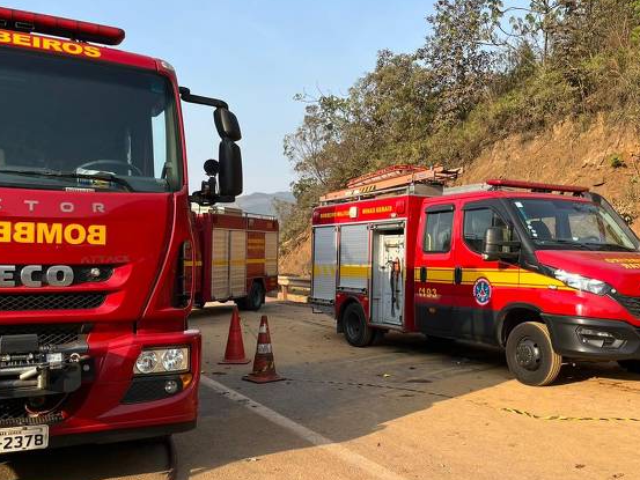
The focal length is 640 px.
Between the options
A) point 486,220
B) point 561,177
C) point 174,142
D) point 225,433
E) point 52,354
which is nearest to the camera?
point 52,354

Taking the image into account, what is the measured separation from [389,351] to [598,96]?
1099cm

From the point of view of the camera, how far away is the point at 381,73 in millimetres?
29696

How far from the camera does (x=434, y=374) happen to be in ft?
27.8

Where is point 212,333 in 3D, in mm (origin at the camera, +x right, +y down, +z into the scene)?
(-2223, 1941, 13385)

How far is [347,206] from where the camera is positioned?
1169cm

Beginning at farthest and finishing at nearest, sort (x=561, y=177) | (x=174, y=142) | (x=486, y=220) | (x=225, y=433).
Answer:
(x=561, y=177), (x=486, y=220), (x=225, y=433), (x=174, y=142)

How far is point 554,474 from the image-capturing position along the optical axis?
4.54m

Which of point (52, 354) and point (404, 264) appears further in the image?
point (404, 264)

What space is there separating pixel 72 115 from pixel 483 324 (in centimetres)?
580

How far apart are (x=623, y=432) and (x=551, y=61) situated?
1666 centimetres

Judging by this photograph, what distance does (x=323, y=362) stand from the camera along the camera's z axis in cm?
958

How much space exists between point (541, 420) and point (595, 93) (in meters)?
14.2

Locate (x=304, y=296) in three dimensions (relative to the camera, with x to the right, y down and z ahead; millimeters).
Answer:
(-519, 1983, 22507)

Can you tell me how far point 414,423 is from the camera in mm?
5978

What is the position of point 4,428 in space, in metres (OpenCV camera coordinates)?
(-1.86, 1.11, 3.85)

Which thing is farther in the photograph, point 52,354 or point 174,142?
point 174,142

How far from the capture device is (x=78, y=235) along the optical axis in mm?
4093

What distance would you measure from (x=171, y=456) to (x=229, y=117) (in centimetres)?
266

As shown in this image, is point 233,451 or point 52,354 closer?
point 52,354

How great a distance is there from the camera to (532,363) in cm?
754

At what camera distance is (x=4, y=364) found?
12.4ft

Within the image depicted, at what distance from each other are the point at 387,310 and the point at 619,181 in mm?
8336
